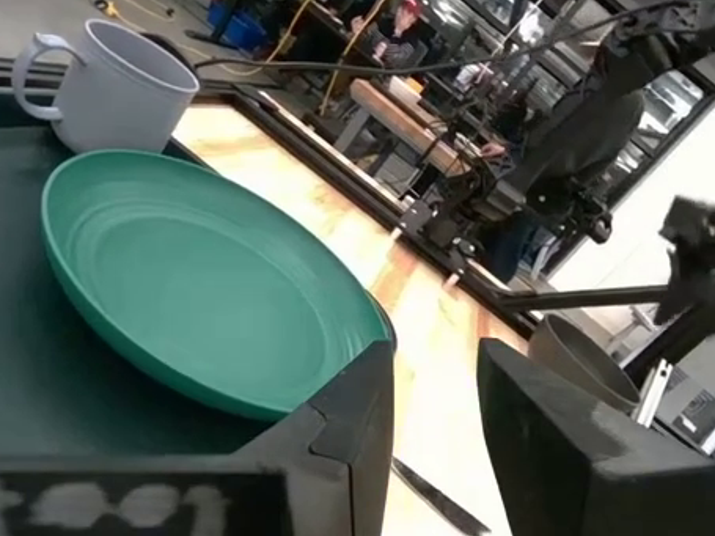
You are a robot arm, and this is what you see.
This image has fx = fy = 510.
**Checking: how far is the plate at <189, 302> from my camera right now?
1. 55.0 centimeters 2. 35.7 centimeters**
2

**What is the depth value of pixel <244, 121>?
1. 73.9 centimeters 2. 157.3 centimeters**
1

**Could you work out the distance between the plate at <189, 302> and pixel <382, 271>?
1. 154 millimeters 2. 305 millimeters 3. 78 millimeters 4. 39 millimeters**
2

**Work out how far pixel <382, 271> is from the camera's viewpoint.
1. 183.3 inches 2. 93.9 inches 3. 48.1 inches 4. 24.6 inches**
4

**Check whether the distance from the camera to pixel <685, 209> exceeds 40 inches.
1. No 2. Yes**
1

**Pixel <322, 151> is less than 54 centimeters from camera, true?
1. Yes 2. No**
2

